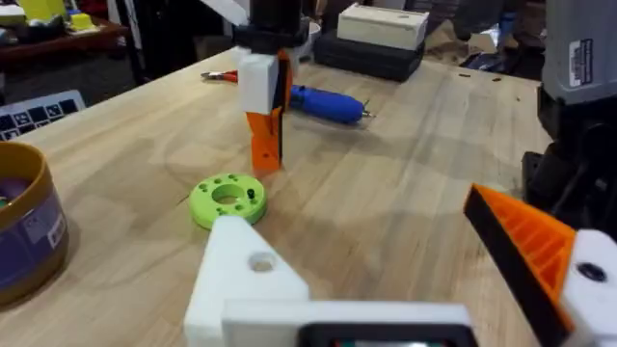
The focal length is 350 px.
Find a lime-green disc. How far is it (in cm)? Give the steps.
Location: (228, 194)
Endpoints: (189, 204), (265, 195)
Apparent span = sqrt((265 - 189)^2 + (204 - 195)^2) = 77 px
Physical span ≈ 8.6 cm
Depth = focal length * physical span / apparent span = 350 * 8.6 / 77 = 39.1 cm
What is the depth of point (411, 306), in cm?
10.5
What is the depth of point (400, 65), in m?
0.754
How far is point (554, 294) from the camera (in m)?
0.144
